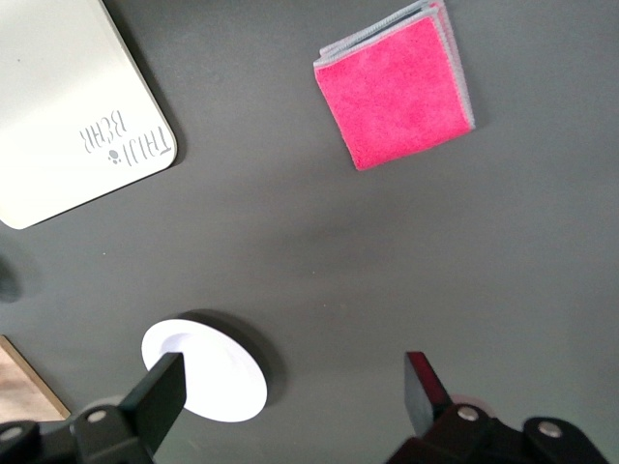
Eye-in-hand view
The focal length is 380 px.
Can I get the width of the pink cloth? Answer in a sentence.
My estimate is 5 inches.
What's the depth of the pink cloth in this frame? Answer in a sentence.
The depth is 14 inches.
